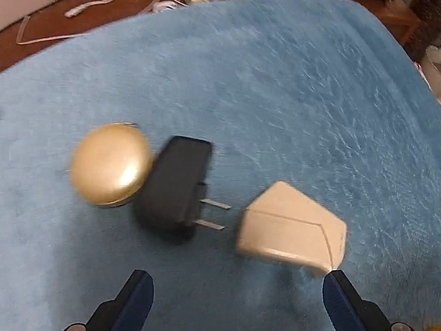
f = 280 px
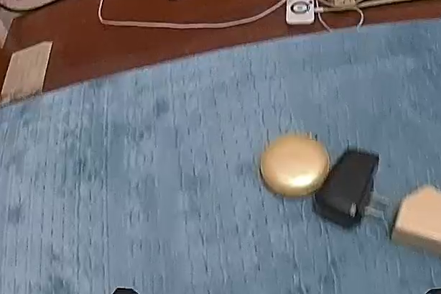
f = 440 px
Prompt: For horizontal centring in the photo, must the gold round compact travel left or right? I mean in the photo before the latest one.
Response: right

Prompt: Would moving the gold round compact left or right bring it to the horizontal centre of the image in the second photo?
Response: left

